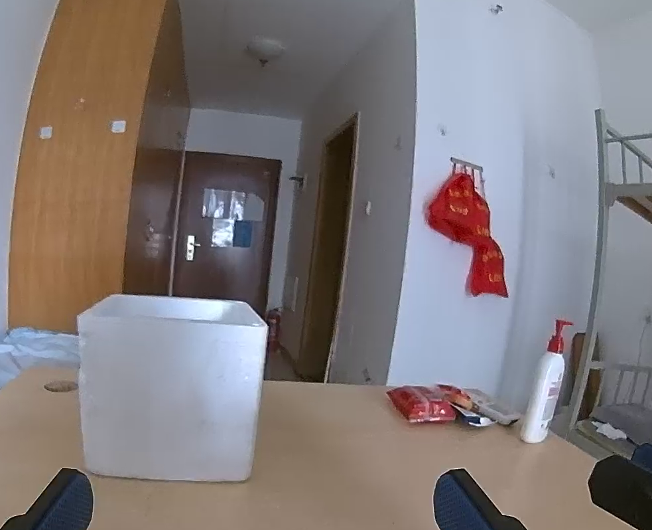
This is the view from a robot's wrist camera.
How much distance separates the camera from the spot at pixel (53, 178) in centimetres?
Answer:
153
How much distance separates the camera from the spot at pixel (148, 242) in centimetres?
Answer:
230
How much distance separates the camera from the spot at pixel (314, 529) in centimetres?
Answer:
29
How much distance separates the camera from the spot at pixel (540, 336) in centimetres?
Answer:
218
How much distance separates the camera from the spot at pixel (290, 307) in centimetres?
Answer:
391
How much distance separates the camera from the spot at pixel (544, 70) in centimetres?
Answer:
217
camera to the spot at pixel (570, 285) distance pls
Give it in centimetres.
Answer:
225
